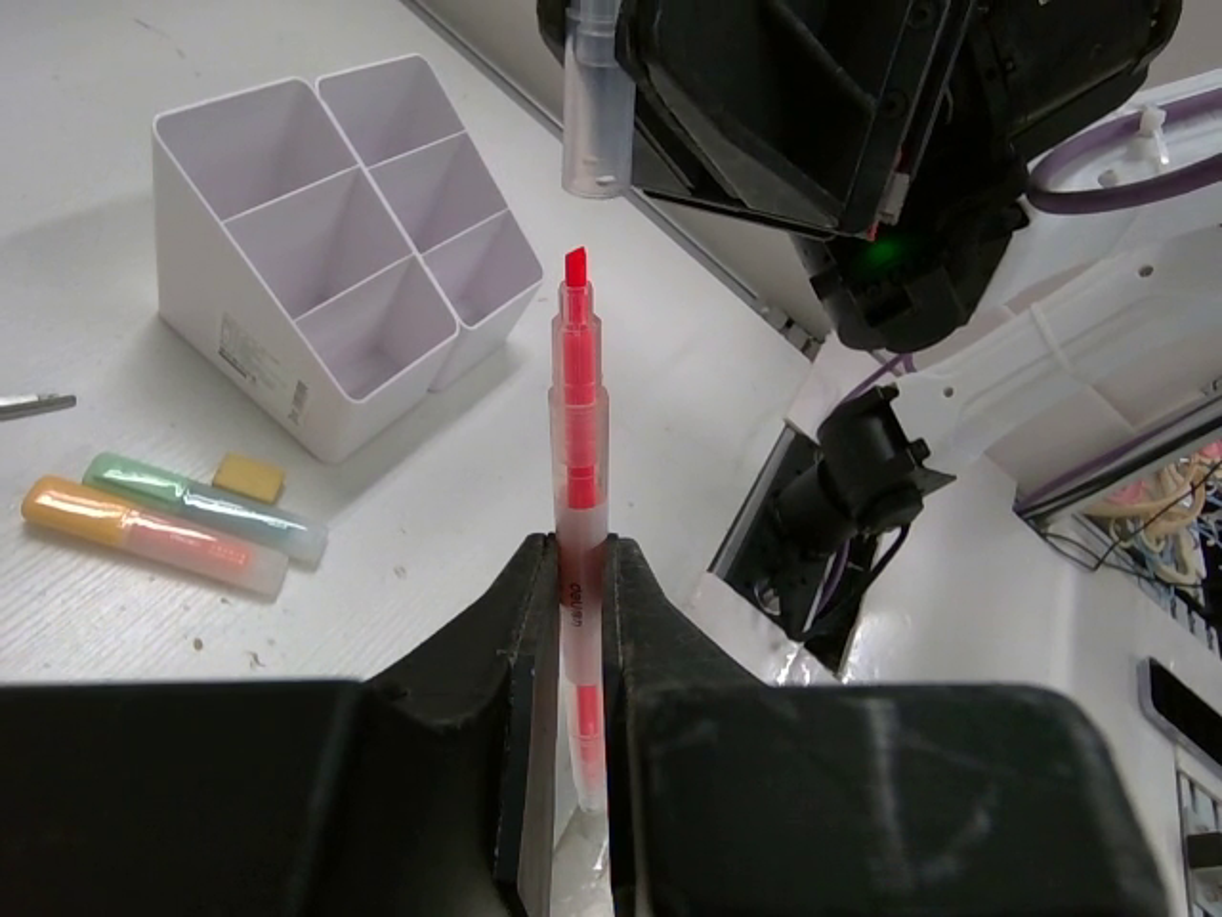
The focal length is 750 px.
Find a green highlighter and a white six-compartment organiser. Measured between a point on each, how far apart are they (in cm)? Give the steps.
Green highlighter: at (146, 486), depth ≈ 37.0 cm
White six-compartment organiser: at (346, 258), depth ≈ 45.5 cm
Offset across the image ≈ 15.4 cm
Depth offset = 45.5 - 37.0 = 8.5 cm
Distance = √(offset across the image² + depth offset²) = √(15.4² + 8.5²) = 17.6 cm
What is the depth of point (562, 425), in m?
0.13
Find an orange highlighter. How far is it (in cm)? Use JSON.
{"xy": [69, 507], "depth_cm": 34.8}
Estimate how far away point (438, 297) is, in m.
0.44
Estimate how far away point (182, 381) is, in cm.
42.4
